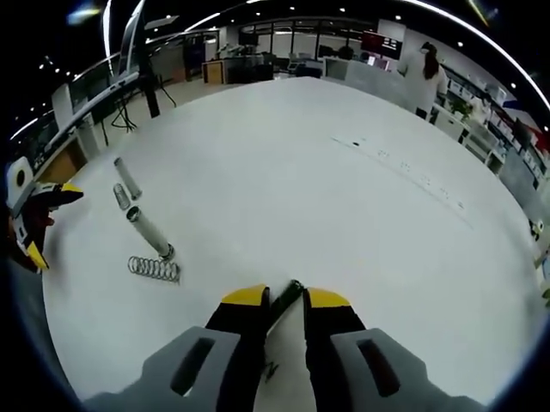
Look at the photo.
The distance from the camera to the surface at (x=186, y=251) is 0.139 meters.
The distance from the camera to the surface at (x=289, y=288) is 0.121 meters.
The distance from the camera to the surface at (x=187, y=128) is 0.299 meters.
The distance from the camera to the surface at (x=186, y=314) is 0.105 meters.
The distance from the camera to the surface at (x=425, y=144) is 0.338 meters.
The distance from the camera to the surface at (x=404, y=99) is 0.726 meters.
